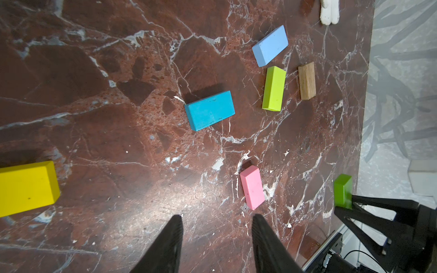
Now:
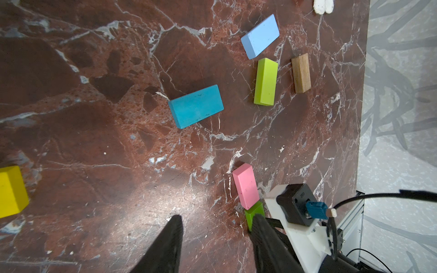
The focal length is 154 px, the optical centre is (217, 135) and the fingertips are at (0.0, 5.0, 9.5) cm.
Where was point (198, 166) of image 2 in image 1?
[208, 166]
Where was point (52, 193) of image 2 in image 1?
[79, 187]
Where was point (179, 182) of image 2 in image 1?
[191, 181]
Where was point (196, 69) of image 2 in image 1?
[211, 76]
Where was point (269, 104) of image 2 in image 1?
[277, 109]
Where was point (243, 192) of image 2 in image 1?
[249, 193]
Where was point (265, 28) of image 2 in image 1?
[275, 38]
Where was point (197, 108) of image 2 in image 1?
[211, 112]
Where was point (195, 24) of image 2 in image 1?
[212, 34]
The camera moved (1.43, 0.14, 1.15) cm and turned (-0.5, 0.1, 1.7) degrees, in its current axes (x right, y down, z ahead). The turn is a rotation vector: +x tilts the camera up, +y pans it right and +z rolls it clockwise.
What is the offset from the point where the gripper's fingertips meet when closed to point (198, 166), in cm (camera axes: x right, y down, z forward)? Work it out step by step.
Match in image 1: (208, 166)
Lens distortion: small
Without the rotation = (208, 166) rotated by (0.5, -0.1, -1.7) degrees = (209, 165)
Disparity in x = 209 - 198 = 11 px
Pixels from centre = 209 - 217 = -8 px
Depth = (focal length × move right - pixels from centre × move ahead) / disparity = (154 × 1.43 - (-8) × 1.15) / 11 = (220.22 - (-9.2)) / 11 = 229.42 / 11 = 20.9 cm
Right of the camera ≈ -2.6 cm
Down from the camera ≈ 3.9 cm
From the fingertips = (right, down, depth) - fingertips = (-2.6, 3.9, 20.9) - (0.0, 5.0, 9.5) = (-2.6, -1.1, 11.4) cm
Is that point where the fingertips would close? no
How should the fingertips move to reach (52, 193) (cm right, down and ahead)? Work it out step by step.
Match in image 1: (79, 187)
Lens distortion: small
Without the rotation = (79, 187) rotated by (0.5, -0.1, -1.7) degrees = (81, 190)
Disparity in x = 81 - 52 = 29 px
Pixels from centre = 81 - 217 = -136 px
Depth = (focal length × move right - pixels from centre × move ahead) / disparity = (154 × 1.43 - (-136) × 1.15) / 29 = (220.22 - (-156.4)) / 29 = 376.62 / 29 = 13.0 cm
Right of the camera ≈ -14.1 cm
Down from the camera ≈ 4.6 cm
From the fingertips = (right, down, depth) - fingertips = (-14.1, 4.6, 13.0) - (0.0, 5.0, 9.5) = (-14.1, -0.4, 3.5) cm
Is that point where the fingertips would close? no
